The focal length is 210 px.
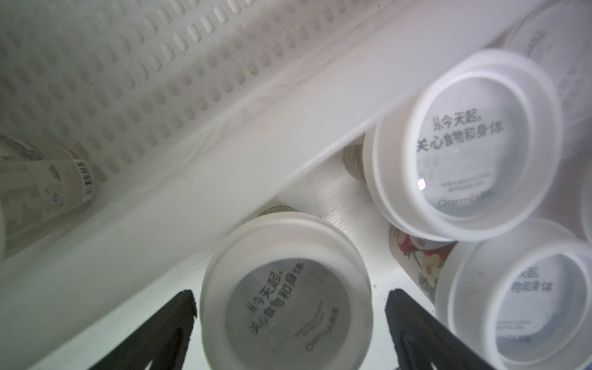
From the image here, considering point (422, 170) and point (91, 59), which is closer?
point (422, 170)

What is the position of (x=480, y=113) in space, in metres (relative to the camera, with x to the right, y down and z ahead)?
(0.074, -0.025, 0.081)

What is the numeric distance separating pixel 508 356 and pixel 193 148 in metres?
0.191

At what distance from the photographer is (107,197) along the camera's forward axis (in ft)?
0.436

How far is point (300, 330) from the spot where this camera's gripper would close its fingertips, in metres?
0.012

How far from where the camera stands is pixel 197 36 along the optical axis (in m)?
0.126

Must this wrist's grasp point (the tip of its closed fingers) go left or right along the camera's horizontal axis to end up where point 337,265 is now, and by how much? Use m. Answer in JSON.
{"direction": "right", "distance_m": 0.017}

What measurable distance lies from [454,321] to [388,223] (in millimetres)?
70

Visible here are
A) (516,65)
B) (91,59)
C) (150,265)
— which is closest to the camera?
(150,265)

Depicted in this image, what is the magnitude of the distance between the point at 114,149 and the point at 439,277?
0.635 feet

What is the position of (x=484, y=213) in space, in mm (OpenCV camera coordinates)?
(79, 12, 84)

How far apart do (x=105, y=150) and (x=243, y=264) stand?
4.83 inches

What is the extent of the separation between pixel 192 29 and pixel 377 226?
0.173m

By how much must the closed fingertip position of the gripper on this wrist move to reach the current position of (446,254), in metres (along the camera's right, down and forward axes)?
(0.078, -0.016, 0.010)

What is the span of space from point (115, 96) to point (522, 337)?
250mm

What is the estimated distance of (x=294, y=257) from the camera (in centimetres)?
7.6

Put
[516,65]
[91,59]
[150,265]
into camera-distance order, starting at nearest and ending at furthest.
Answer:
[150,265]
[516,65]
[91,59]

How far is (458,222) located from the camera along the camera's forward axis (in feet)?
0.274

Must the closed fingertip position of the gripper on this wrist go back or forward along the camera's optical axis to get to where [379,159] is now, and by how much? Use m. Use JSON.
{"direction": "back", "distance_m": 0.019}

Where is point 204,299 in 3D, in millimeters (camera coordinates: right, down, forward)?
(-32, 40, 76)

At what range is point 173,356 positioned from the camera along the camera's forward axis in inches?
3.18

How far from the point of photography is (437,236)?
3.35 inches

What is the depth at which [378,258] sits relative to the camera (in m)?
0.159

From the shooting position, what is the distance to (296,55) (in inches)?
5.19

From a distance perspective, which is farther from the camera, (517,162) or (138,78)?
(138,78)

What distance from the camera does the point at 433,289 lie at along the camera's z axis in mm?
109

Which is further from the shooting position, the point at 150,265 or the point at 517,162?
the point at 517,162
